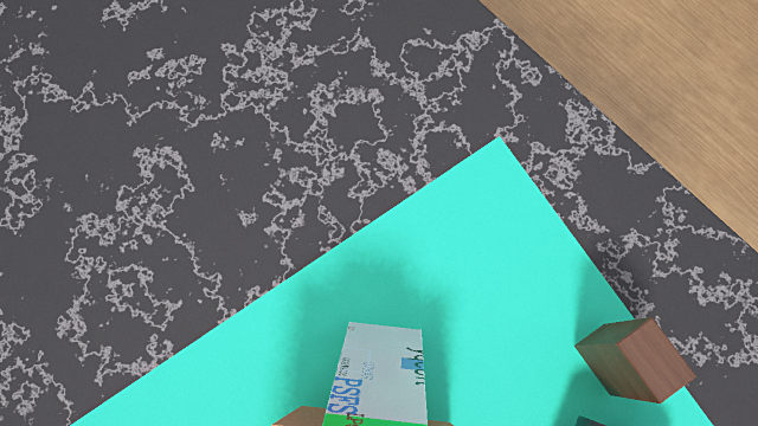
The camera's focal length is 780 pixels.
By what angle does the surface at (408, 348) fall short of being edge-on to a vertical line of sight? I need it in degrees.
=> Approximately 19 deg.
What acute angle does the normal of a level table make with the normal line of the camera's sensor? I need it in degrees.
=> Approximately 10 deg.
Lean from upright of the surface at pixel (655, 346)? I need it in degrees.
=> Approximately 90 deg.
